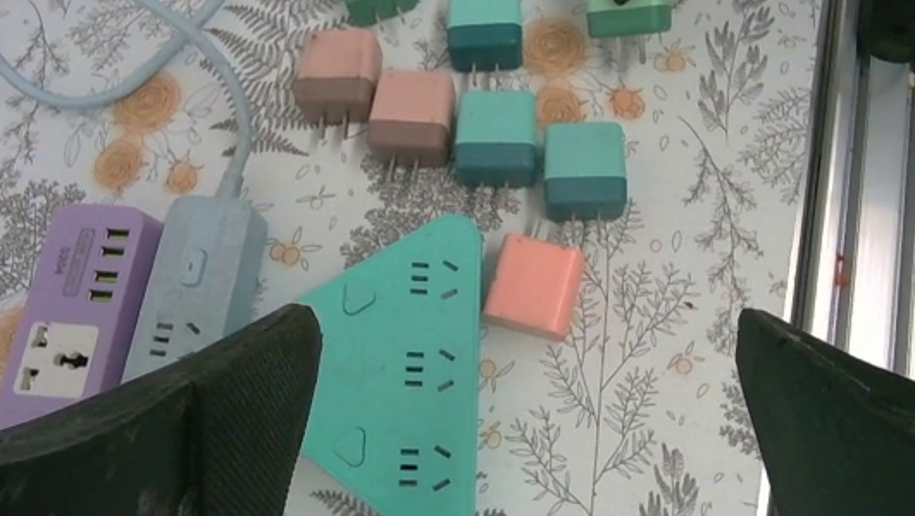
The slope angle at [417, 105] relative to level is 3°.
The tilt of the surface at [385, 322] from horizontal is 9°.
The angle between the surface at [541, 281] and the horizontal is 1°.
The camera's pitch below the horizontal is 72°.
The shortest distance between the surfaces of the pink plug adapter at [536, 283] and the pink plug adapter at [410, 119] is 58 millimetres.
